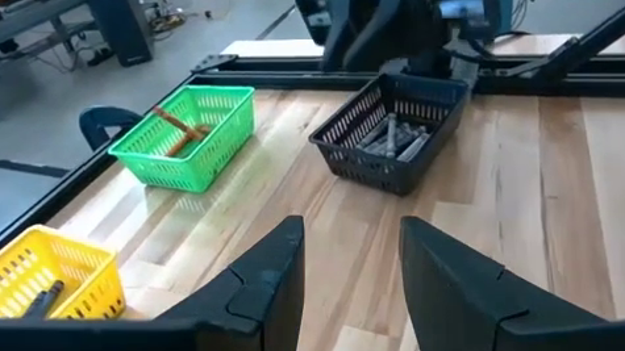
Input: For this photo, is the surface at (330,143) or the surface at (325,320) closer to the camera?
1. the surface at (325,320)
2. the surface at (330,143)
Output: 1
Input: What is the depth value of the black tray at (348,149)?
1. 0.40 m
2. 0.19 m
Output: 1
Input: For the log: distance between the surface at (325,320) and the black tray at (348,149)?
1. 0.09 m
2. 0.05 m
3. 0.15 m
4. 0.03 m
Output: 3
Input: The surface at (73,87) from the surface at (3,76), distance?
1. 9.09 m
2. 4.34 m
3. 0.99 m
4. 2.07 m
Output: 3
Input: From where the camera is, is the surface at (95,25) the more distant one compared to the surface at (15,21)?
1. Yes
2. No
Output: 1
